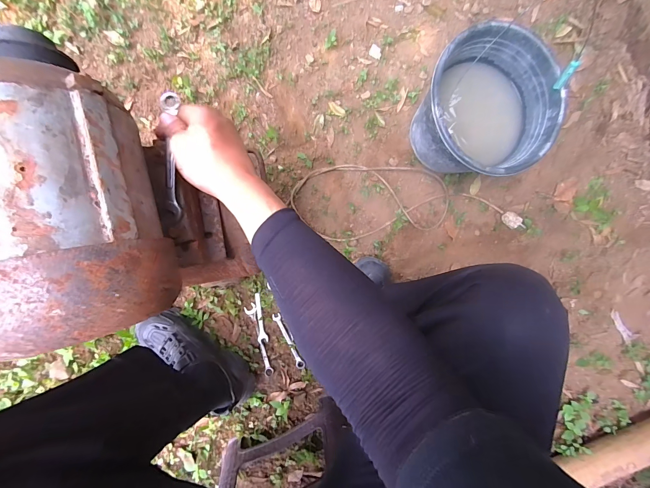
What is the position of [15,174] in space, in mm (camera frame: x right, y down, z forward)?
(-222, -50, 213)

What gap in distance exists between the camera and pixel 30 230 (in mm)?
214

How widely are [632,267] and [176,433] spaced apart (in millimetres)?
1138

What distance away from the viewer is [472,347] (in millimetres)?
307

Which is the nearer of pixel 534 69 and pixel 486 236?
pixel 534 69

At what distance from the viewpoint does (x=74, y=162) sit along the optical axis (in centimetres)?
23.3

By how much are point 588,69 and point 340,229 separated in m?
0.72

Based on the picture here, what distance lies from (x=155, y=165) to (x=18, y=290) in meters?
0.22

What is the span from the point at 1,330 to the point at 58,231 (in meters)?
0.07

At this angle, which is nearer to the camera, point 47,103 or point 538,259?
point 47,103

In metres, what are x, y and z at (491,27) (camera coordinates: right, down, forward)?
(0.295, -0.385, 0.527)

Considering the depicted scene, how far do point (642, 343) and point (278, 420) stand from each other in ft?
3.26

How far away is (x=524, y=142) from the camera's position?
0.61 meters

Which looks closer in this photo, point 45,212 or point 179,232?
point 45,212

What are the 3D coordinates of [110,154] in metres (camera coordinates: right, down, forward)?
(-0.179, -0.075, 0.248)

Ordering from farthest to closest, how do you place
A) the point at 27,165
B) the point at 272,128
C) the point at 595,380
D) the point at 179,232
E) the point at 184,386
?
1. the point at 595,380
2. the point at 272,128
3. the point at 184,386
4. the point at 179,232
5. the point at 27,165

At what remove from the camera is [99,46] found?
0.67m

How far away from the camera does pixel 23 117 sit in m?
0.22

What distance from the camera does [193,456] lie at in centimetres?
70.1

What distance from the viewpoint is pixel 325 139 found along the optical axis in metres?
0.73

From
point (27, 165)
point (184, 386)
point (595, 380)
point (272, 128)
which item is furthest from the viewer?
point (595, 380)

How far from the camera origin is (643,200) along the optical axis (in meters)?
0.77

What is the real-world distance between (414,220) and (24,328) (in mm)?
709
